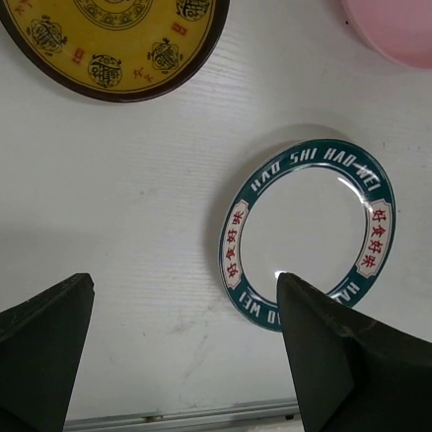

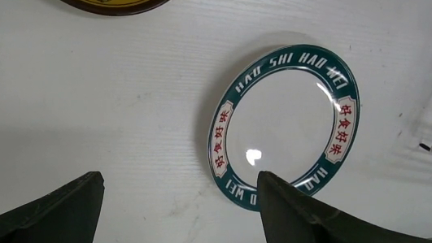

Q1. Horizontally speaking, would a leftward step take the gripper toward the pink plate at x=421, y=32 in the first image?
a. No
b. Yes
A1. a.

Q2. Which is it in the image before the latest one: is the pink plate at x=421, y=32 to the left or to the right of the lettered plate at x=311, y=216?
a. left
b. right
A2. b.

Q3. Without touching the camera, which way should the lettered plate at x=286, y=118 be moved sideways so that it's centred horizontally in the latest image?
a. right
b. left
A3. b.

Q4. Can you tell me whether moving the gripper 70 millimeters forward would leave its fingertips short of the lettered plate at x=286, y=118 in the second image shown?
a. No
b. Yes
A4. b.

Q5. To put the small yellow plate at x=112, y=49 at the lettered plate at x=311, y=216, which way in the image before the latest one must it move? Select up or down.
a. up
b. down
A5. b.

